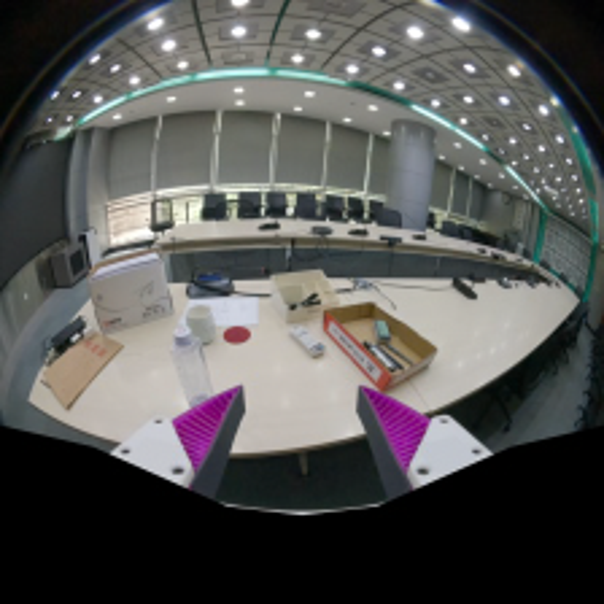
[request] From the camera, how far is the open cardboard box at (297, 292)? Roughly is fine. Reply in plain English.
[reply] I'd say 0.9 metres.
[request] From the camera, how far is the long white table at (459, 338)? Roughly is fine. Reply in plain English.
[reply] I'd say 0.8 metres.
[request] From the camera, how far is the white box at (130, 287)? Roughly is fine. Reply in plain English.
[reply] I'd say 0.6 metres.
